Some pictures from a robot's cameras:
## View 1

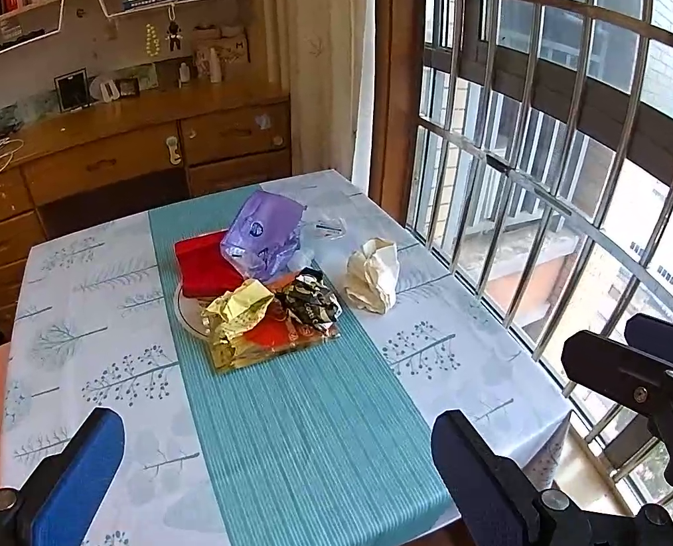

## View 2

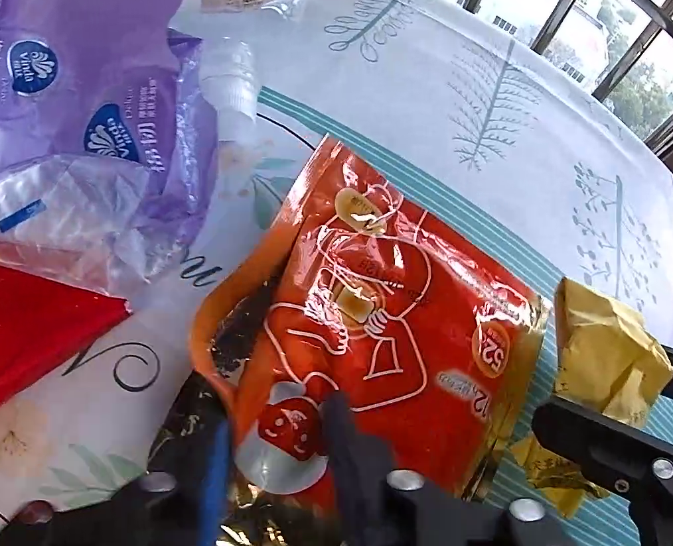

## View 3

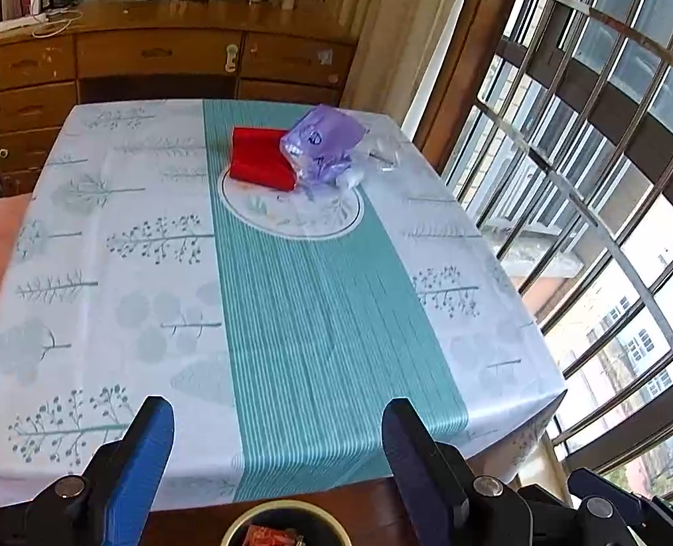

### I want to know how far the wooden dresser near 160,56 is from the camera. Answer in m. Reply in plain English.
1.03 m.

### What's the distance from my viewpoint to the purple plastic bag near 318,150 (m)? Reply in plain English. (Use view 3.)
It's roughly 0.62 m from the lens.

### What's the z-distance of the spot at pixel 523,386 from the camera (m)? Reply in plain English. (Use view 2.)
It's 0.14 m away.

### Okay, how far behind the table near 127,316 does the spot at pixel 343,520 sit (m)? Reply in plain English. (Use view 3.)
It's 0.47 m farther away.

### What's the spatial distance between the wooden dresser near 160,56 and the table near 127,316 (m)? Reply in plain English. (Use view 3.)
About 1.02 m, straight-line.

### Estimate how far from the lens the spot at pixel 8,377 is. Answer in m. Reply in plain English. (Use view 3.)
That's 0.29 m.

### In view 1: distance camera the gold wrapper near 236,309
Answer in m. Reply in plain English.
About 0.50 m from the camera.

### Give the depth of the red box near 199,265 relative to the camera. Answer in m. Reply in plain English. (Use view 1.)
About 0.60 m from the camera.

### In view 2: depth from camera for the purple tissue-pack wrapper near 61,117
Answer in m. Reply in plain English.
The camera is 0.11 m from the purple tissue-pack wrapper near 61,117.

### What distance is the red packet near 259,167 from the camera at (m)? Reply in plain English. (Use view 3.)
0.59 m.

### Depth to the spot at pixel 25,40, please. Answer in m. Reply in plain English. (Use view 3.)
It's roughly 0.81 m from the lens.

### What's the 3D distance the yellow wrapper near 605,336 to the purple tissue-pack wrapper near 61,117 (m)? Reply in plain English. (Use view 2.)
Straight line: 0.20 m.

